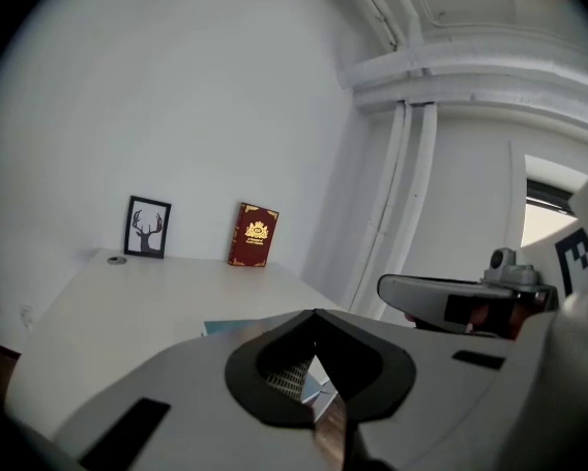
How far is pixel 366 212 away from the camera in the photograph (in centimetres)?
103.6

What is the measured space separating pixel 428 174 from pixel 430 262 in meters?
0.48

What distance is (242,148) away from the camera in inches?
22.95

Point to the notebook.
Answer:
(226, 328)

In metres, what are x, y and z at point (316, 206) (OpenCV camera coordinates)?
(0.132, -0.174, 0.917)

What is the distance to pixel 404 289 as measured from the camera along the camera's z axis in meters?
0.10

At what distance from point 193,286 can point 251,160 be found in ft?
1.71

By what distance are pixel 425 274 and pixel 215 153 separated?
46.30 inches

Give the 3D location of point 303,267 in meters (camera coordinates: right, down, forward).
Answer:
(0.061, 0.206, 0.988)

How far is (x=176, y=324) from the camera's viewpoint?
26.7cm

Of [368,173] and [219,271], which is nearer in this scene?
[219,271]

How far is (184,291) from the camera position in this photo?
38.2cm

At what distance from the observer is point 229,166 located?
1.886 ft

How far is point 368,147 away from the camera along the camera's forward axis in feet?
3.51

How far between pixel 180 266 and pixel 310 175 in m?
0.74

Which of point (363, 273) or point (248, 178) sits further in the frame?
point (363, 273)

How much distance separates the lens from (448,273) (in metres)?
0.60

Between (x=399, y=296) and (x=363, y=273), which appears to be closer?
(x=399, y=296)
